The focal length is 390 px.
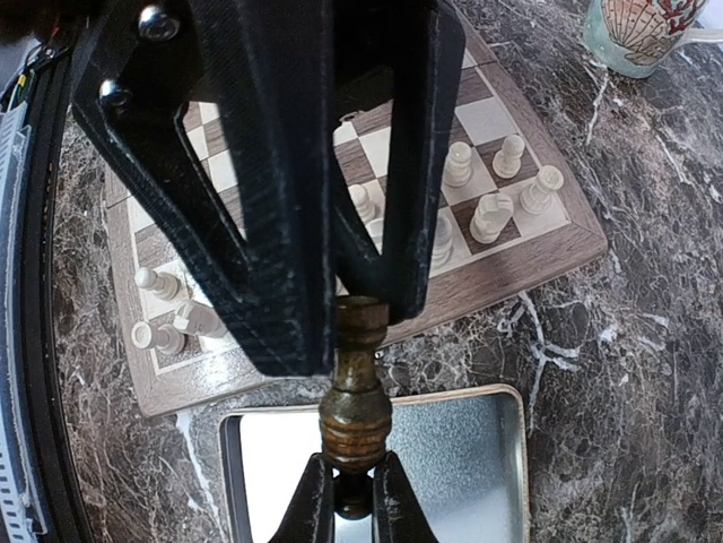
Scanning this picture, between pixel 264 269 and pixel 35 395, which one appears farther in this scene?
pixel 35 395

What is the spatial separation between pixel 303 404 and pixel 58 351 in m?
0.20

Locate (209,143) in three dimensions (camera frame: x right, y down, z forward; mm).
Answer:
(-92, -84, 231)

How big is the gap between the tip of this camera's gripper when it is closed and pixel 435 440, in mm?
118

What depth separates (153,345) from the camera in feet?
0.57

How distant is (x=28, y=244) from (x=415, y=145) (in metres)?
0.36

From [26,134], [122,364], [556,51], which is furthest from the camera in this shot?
[26,134]

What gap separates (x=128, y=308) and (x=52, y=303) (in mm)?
110

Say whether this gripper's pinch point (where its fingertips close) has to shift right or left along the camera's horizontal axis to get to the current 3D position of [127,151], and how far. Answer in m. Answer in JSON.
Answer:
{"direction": "left", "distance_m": 0.046}

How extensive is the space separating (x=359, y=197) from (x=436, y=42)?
0.402 ft

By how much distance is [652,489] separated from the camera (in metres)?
0.17

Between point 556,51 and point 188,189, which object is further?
point 556,51

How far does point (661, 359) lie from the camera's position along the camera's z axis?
0.617ft

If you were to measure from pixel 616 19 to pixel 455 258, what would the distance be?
233mm

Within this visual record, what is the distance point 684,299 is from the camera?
19.5 cm

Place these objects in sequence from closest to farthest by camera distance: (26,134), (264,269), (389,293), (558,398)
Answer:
(264,269) → (389,293) → (558,398) → (26,134)

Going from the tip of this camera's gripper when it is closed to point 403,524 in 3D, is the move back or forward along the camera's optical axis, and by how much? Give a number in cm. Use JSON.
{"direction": "back", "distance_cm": 3.2}

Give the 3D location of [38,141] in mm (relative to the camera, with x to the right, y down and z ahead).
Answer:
(-326, -136, 297)

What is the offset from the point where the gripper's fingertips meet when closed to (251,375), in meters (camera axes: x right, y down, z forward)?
(-0.052, 0.001, 0.099)

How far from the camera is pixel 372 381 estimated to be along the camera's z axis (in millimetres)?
80

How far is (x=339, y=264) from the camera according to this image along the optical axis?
0.309 ft

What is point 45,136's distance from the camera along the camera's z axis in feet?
0.98

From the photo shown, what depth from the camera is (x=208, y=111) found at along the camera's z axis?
23.7cm

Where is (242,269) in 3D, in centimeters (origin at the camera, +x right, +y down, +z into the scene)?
(-2.0, 0.0, 6.9)

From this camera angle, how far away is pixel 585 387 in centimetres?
19.2

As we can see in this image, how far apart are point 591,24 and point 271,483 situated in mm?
407

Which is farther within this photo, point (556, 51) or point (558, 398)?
point (556, 51)
